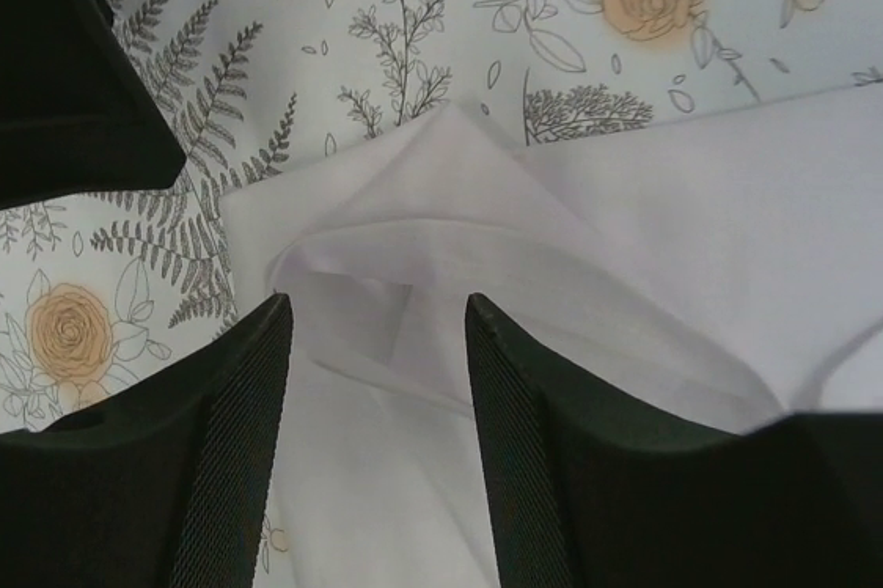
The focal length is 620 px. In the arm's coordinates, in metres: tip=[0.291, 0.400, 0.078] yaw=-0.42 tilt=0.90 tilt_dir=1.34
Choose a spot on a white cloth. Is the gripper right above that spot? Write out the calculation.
White cloth: at (693, 260)
Going straight down, the gripper lands at: (416, 286)
Error right in the picture ≈ 0.085 m
Error up in the picture ≈ 0.009 m
Picture right, in the arm's axes = (cos(yaw), sin(yaw)) = (cos(-0.42), sin(-0.42)) = (0.913, -0.408)
Picture up, in the arm's axes = (-sin(yaw), cos(yaw)) = (0.408, 0.913)
Move = error right × picture right + error up × picture up = 0.085 × (0.913, -0.408) + 0.009 × (0.408, 0.913) = (0.081, -0.026) m
New position = tip + move = (0.291, 0.400) + (0.081, -0.026) = (0.372, 0.374) m
Distance to move = √(0.081² + (-0.026)²) = 0.085 m
Lined up (within 0.02 m)? 0.085 ≥ 0.02, so no
